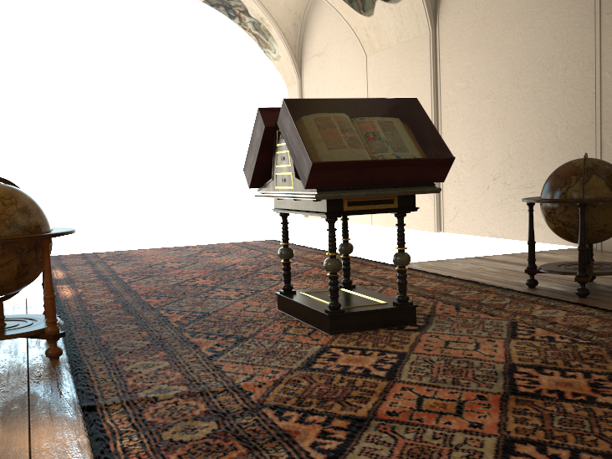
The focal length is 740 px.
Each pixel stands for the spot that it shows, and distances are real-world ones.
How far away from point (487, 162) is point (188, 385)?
10.6 meters

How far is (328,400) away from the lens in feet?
14.2

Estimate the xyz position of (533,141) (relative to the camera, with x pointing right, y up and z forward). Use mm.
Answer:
(3900, 1502, 12861)

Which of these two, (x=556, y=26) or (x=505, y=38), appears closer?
(x=556, y=26)

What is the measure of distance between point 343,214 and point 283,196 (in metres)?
0.70

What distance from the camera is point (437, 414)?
4002 millimetres

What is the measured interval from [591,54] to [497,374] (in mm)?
8258

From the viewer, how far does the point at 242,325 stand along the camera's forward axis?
21.6 feet

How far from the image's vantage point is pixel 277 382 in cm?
471

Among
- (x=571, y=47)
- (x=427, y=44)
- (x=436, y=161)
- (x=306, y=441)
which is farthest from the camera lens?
(x=427, y=44)

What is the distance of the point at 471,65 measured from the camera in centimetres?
1445

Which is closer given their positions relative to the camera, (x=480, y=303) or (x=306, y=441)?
(x=306, y=441)

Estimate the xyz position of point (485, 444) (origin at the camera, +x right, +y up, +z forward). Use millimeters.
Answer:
(851, -1021, 3535)

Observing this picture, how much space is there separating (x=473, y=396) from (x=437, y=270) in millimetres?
5676

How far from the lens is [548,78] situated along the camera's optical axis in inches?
488

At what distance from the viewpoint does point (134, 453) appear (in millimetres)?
3572

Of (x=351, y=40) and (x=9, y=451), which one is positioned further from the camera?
(x=351, y=40)

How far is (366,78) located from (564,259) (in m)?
9.25

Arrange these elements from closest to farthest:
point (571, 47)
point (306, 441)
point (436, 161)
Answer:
point (306, 441), point (436, 161), point (571, 47)

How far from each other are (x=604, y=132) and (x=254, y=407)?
28.8 ft

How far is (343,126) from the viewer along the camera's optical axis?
19.8 feet

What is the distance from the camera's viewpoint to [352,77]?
19484 millimetres

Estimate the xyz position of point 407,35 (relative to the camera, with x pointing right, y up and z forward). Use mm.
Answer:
(2225, 4255, 16421)
